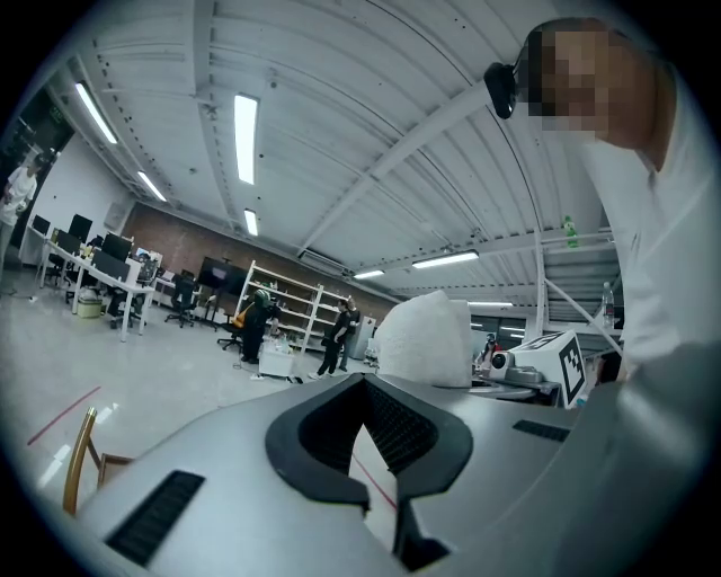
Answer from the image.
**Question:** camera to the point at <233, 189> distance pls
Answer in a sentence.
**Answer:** Seen from the camera, the point at <233, 189> lies at a depth of 244.9 cm.

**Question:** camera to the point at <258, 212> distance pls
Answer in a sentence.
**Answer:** Seen from the camera, the point at <258, 212> lies at a depth of 318.0 cm.

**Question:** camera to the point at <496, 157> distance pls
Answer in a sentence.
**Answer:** Seen from the camera, the point at <496, 157> lies at a depth of 104.0 cm.

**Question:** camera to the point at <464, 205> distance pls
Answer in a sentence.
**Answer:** Seen from the camera, the point at <464, 205> lies at a depth of 176.2 cm.

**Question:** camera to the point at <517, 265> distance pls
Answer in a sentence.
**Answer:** Seen from the camera, the point at <517, 265> lies at a depth of 244.5 cm.

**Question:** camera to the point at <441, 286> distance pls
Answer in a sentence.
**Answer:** Seen from the camera, the point at <441, 286> lies at a depth of 463.8 cm.

